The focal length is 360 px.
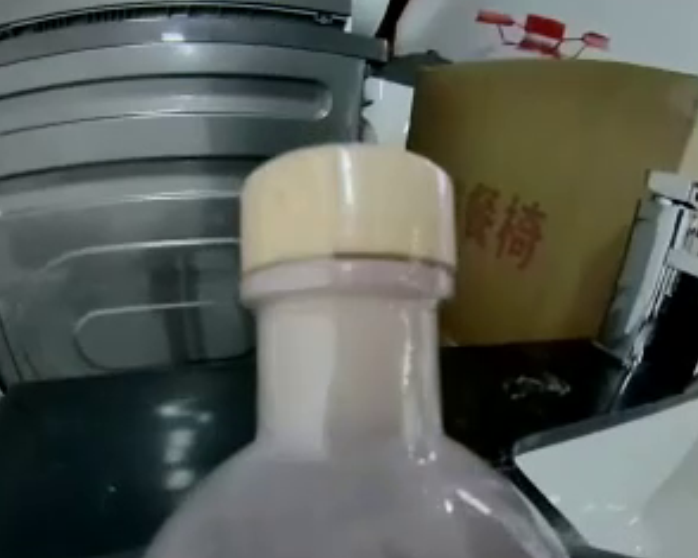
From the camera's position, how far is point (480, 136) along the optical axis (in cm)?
53.1

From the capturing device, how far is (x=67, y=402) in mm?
171

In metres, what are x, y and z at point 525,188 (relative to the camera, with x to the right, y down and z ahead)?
(0.229, -0.126, 0.455)

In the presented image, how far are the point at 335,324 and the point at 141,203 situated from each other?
1.329 feet

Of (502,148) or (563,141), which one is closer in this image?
(563,141)

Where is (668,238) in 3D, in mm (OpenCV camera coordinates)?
(261, -48, 247)

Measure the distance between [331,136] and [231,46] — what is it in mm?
153

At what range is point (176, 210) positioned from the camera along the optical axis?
40.9 centimetres

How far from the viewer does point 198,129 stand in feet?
1.291

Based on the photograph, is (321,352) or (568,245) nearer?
(321,352)

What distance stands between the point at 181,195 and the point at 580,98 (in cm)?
46.9

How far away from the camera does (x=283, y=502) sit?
0.066 meters

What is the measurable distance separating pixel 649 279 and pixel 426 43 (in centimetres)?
190.5

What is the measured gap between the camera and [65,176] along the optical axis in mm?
356

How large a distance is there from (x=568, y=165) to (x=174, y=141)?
0.448 meters

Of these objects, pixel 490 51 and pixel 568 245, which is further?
pixel 490 51

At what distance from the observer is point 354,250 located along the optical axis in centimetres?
8.0

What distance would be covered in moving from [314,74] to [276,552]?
0.467 m

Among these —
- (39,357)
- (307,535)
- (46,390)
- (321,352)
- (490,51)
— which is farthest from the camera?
(490,51)

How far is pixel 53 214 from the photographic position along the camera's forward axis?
360 mm

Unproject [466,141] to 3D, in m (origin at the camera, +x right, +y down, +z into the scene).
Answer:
(0.183, -0.224, 0.564)

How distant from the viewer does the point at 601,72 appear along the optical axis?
13.56 inches

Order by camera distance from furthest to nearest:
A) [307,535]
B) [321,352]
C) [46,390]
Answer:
[46,390], [321,352], [307,535]
